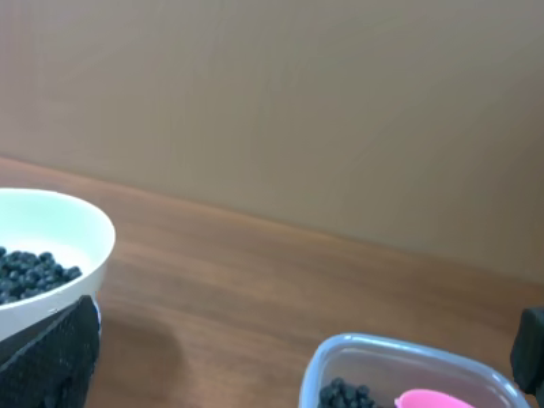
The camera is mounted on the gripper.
**Question:** my fingertips and the bowl located at (36,221), less than 80 cm apart? True or false?
**Answer:** True

